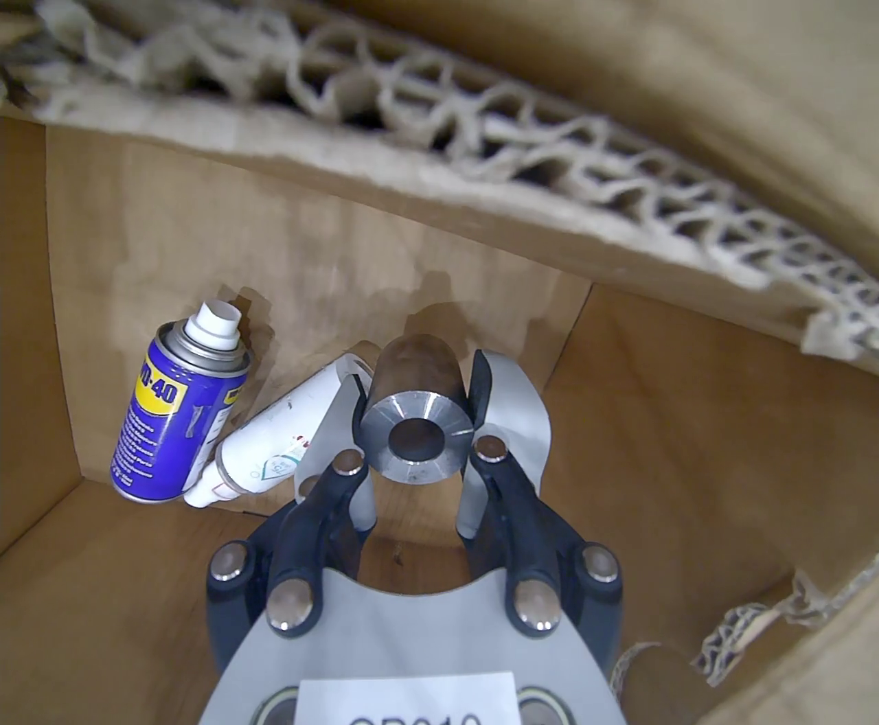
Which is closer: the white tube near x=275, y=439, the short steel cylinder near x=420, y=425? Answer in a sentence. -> Of the short steel cylinder near x=420, y=425 and the white tube near x=275, y=439, the one nearer the lens is the short steel cylinder.
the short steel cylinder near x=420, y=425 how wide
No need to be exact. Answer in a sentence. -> The short steel cylinder near x=420, y=425 has a width of 0.03 metres.
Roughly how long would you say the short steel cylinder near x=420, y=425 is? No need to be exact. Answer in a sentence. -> In real life, the short steel cylinder near x=420, y=425 is about 0.05 metres long.
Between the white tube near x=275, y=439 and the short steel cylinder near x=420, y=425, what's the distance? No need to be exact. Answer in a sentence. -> The 3D distance between the white tube near x=275, y=439 and the short steel cylinder near x=420, y=425 comes to 0.10 metres.
